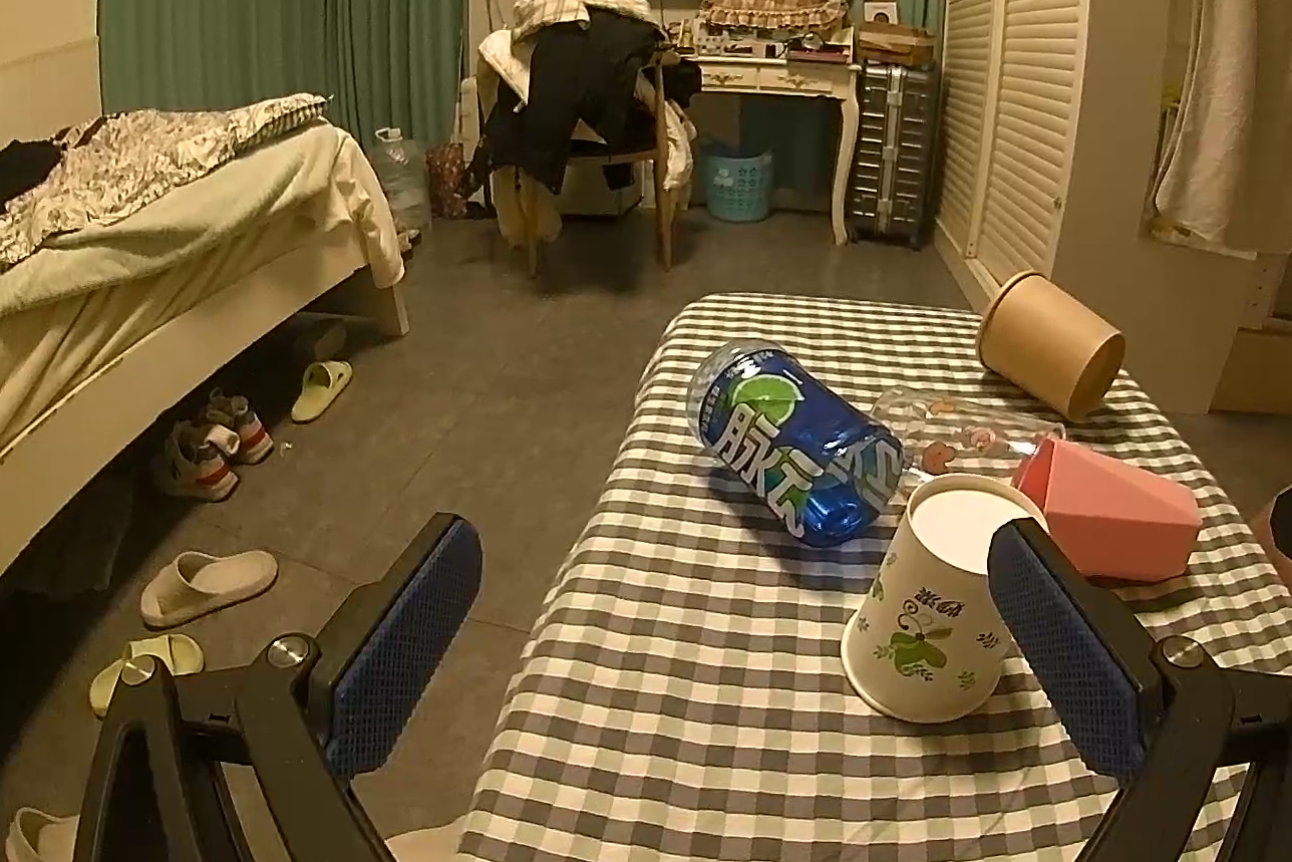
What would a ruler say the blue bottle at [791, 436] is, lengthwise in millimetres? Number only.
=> 125
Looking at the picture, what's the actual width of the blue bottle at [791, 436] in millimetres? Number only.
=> 61
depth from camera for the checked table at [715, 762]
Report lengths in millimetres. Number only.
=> 188
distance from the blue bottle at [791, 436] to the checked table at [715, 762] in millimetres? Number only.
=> 147
